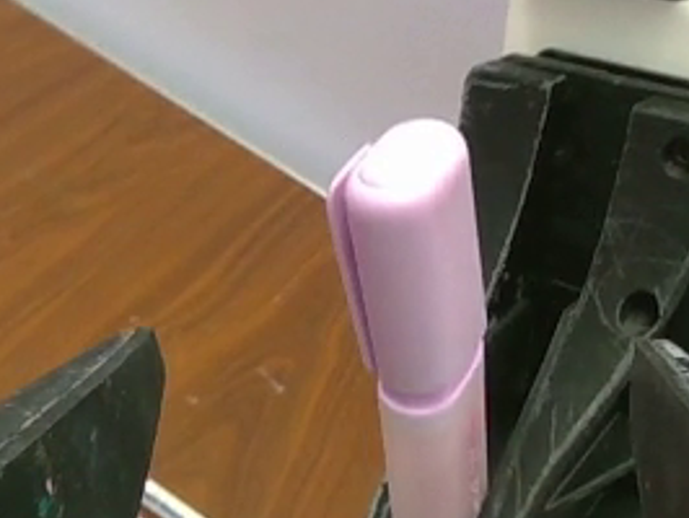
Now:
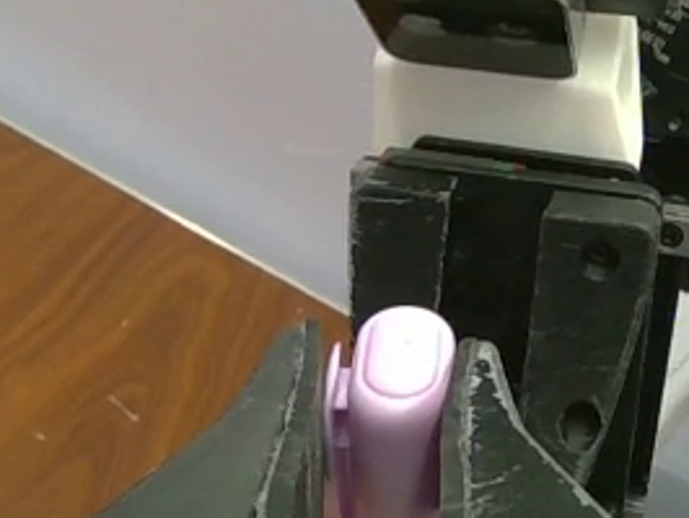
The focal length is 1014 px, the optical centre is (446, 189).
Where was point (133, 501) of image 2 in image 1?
on the gripper
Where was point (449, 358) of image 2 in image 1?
moved
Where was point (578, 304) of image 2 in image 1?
moved
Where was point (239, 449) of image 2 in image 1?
on the gripper
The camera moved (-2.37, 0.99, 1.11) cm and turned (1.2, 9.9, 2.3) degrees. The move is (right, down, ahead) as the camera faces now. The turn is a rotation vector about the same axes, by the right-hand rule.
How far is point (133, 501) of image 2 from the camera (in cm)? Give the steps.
In image 1: it moves with the camera, so can't triangulate
Depth by eye ≈ 8.7 cm
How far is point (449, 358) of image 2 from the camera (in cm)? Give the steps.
In image 1: it moved, so can't triangulate
Depth by eye ≈ 13.3 cm
